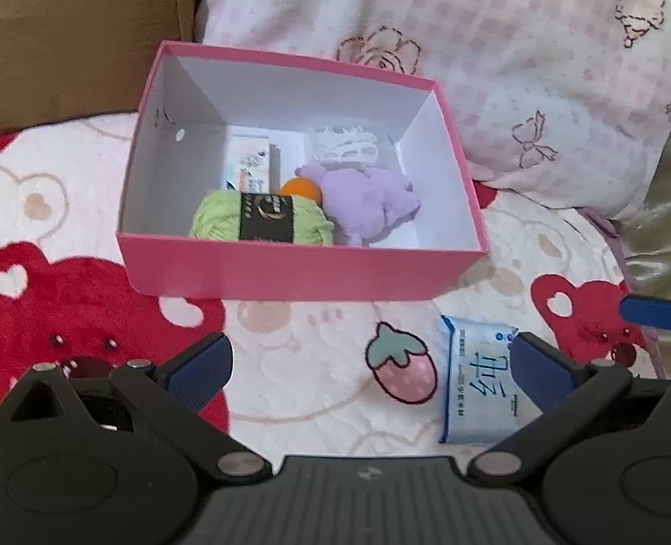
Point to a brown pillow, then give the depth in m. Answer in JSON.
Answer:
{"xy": [39, 19], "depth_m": 0.297}

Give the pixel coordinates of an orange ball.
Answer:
(303,189)

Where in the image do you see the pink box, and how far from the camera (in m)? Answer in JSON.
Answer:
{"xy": [297, 272], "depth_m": 0.339}

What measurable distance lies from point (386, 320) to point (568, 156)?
31.2cm

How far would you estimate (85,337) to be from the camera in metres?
0.325

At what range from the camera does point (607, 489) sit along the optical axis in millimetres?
49

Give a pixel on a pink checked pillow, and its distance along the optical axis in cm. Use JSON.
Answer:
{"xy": [479, 2], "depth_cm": 37.5}

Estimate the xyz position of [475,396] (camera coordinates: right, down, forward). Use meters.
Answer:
(0.127, 0.117, 0.383)

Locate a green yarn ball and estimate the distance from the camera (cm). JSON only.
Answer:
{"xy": [262, 219], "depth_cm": 33.7}

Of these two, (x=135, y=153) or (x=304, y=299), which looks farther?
(x=304, y=299)

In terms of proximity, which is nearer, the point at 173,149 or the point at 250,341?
the point at 250,341

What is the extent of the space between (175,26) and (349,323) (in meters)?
0.342

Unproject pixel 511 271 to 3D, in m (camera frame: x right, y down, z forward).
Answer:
(0.202, 0.001, 0.480)

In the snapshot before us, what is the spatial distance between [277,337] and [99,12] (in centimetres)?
35.3

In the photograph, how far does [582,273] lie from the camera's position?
50.6cm

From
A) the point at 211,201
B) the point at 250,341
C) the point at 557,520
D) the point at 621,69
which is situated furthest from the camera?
the point at 621,69

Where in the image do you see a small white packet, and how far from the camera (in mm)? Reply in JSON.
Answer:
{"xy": [250, 160], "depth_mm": 423}

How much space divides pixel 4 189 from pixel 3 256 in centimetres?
7.5

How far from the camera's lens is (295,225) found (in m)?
0.344

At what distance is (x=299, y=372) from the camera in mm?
373

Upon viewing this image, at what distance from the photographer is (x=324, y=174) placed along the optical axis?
1.418ft

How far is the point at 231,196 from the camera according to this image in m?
0.343

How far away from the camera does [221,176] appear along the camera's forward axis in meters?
0.431
